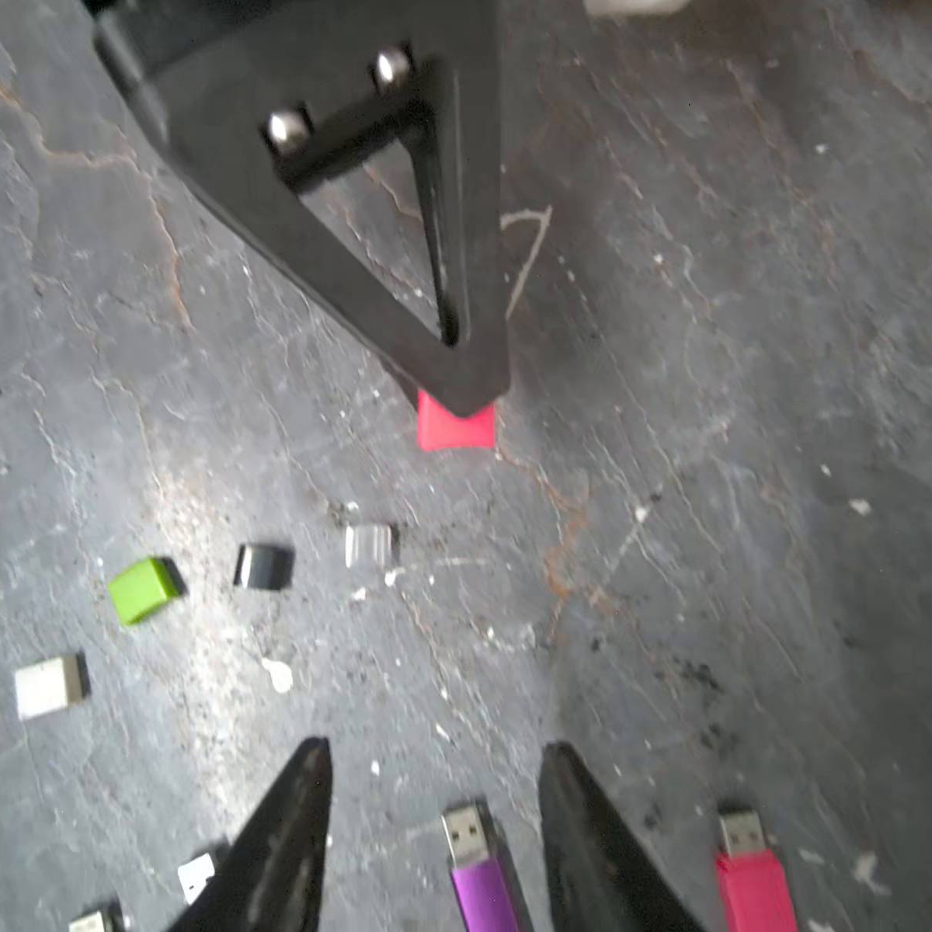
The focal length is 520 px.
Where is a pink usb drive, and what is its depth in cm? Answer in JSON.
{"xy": [759, 881], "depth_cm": 17.1}
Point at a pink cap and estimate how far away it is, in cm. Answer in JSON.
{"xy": [456, 428], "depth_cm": 12.9}
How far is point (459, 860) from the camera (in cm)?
17.7
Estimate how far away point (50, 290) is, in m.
0.211
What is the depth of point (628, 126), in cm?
21.3
